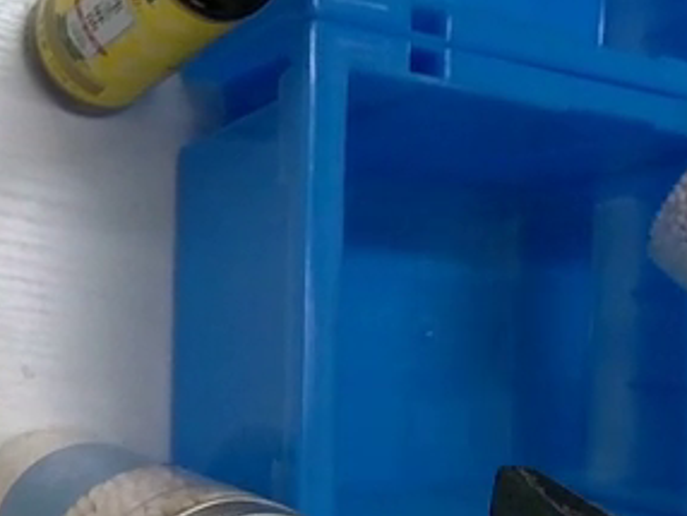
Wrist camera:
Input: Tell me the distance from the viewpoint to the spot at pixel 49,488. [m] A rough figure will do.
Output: 0.23 m
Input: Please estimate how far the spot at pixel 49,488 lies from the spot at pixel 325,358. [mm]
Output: 79 mm
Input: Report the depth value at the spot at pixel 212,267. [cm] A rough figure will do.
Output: 30 cm
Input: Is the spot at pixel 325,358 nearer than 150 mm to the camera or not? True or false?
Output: False
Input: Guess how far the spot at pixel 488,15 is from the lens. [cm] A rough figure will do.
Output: 27 cm
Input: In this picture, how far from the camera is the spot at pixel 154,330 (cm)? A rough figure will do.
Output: 33 cm
